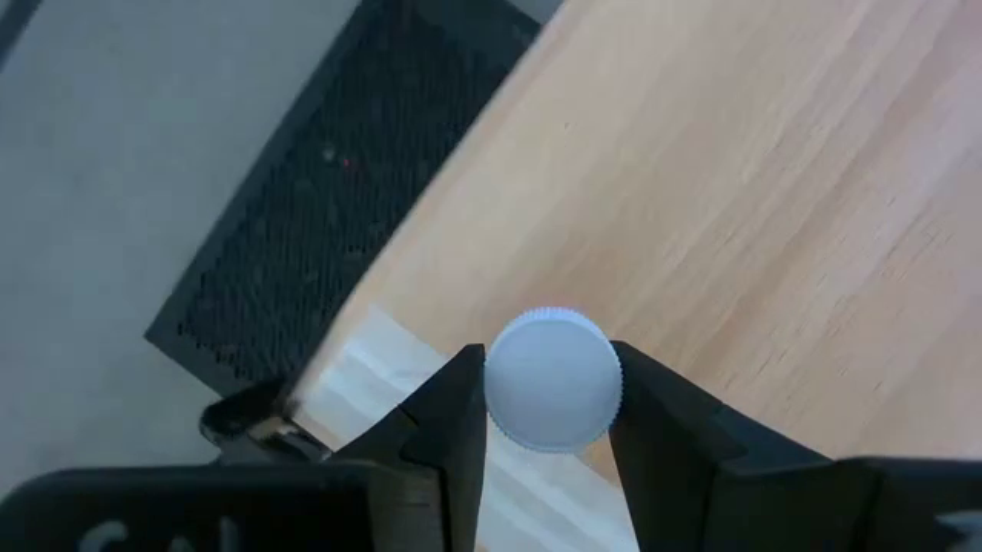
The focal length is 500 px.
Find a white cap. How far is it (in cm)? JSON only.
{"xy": [554, 377], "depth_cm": 9.3}
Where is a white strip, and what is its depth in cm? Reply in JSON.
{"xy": [554, 508], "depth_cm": 16.5}
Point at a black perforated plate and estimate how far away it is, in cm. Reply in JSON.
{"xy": [424, 54], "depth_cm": 63.3}
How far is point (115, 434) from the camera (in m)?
1.190
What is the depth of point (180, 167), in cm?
117.6
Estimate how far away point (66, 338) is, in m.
1.207
